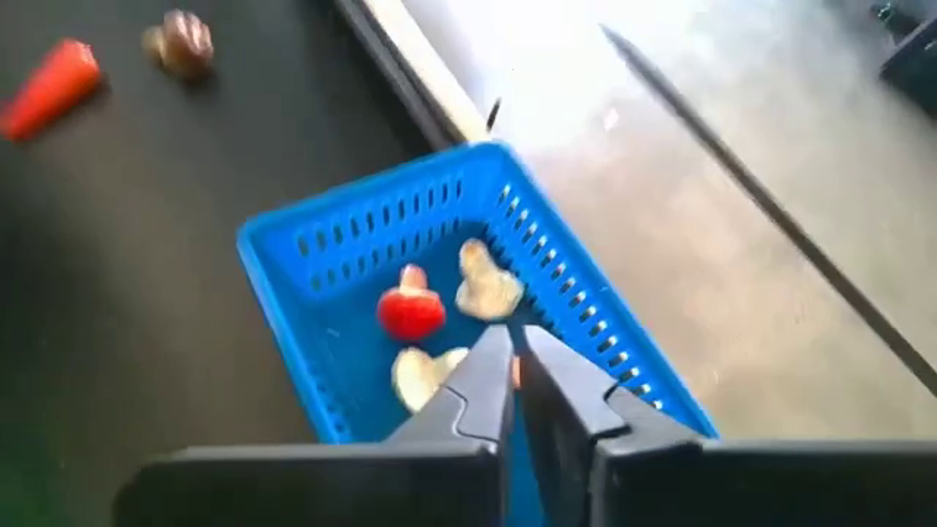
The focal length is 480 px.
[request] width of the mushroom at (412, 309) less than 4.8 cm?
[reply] Yes.
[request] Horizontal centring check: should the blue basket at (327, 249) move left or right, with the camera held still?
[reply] Right.
